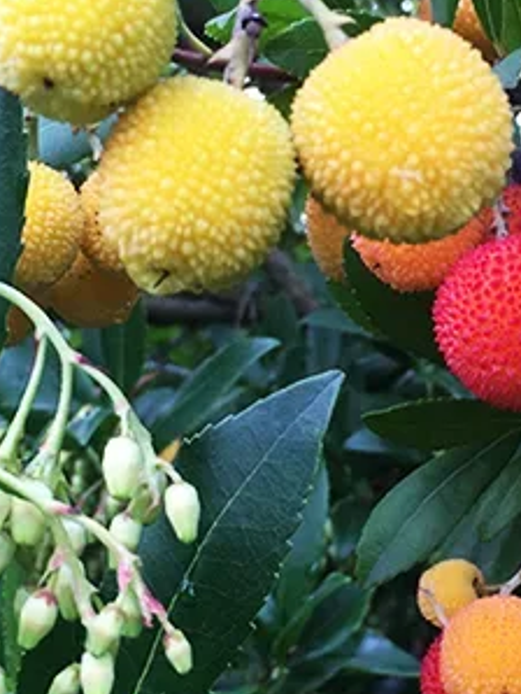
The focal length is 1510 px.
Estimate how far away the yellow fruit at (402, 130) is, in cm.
14.7
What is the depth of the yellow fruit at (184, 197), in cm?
14.3
